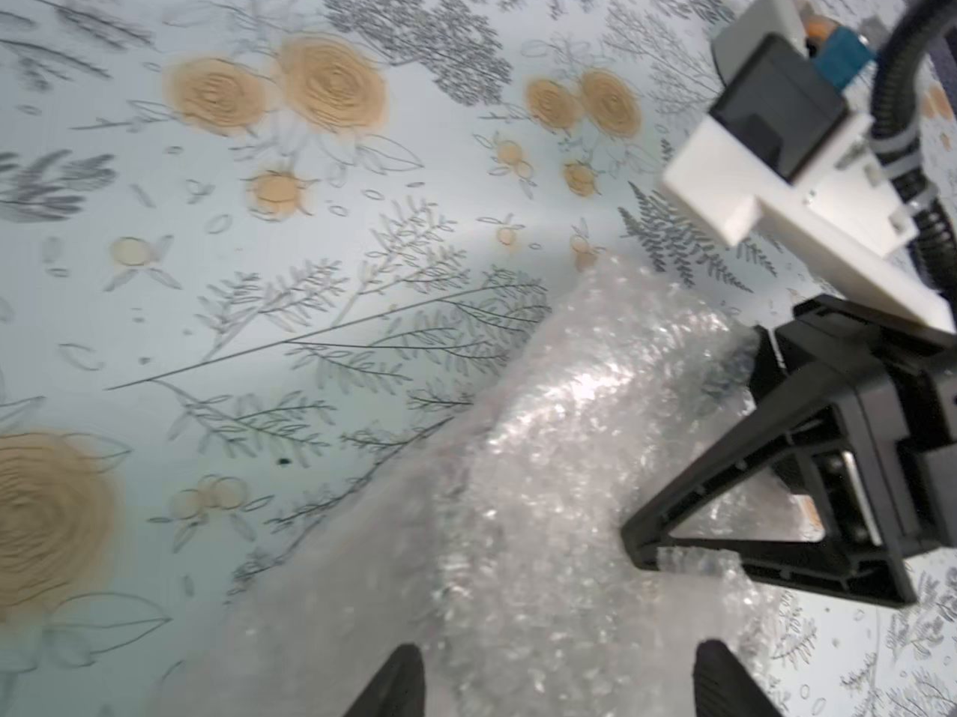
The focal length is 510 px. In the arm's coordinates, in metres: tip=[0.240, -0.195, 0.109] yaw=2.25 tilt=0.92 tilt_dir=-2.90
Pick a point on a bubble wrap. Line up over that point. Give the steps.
Bubble wrap: pixel (473, 562)
Spot straight below the gripper: (424, 620)
Offset right in the image ~ -0.003 m
Offset up in the image ~ 0.018 m
Image right, in the arm's axes = (cos(yaw), sin(yaw)) = (cos(2.25), sin(2.25)) = (-0.628, 0.778)
Image up, in the arm's axes = (-sin(yaw), cos(yaw)) = (-0.778, -0.628)
Move = offset right * image right + offset up * image up = -0.003 * (-0.628, 0.778) + 0.018 * (-0.778, -0.628) = (-0.012, -0.014) m
New position = tip + move = (0.240, -0.195) + (-0.012, -0.014) = (0.228, -0.209) m
Distance to move = sqrt((-0.012)**2 + (-0.014)**2) = 0.018 m
Lined up before moving (within 0.02 m)? 0.018 < 0.02, so yes
